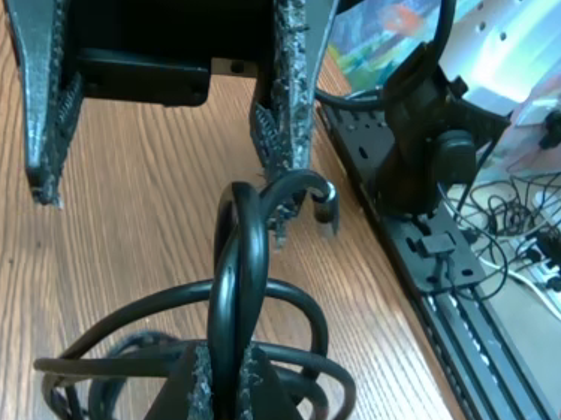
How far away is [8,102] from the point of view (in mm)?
492

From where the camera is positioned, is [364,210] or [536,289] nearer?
[364,210]

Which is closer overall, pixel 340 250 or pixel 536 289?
pixel 340 250

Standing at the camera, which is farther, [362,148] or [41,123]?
[362,148]

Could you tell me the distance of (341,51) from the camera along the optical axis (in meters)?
1.050

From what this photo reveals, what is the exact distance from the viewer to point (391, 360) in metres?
0.409

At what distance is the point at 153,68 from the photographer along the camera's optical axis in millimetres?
180

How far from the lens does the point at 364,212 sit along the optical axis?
0.495 meters

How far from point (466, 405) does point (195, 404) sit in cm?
37.8

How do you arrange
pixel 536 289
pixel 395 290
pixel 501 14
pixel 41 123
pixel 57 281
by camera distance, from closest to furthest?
pixel 41 123 < pixel 501 14 < pixel 57 281 < pixel 395 290 < pixel 536 289

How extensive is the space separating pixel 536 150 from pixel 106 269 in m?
1.581

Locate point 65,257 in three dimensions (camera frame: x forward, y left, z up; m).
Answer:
(0.403, 0.185, -0.041)

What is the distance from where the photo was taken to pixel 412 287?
42.9cm

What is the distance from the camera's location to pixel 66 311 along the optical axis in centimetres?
37.7

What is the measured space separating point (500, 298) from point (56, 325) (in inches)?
54.06

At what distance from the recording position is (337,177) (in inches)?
20.28

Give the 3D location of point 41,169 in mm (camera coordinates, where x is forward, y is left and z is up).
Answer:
(115, 59, 10)

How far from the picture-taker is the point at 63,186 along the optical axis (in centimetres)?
44.4

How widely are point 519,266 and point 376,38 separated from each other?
2.910ft

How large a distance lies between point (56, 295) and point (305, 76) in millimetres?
326

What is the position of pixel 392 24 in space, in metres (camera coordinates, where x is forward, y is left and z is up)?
(1.031, -0.232, 0.388)

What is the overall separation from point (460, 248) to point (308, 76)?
352 mm

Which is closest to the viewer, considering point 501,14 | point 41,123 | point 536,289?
point 41,123
